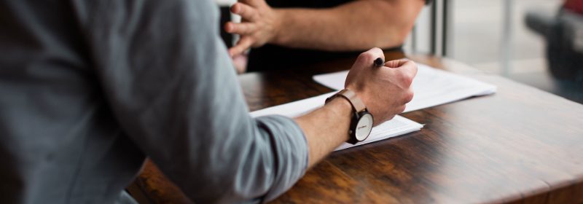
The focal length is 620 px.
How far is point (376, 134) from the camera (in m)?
1.185
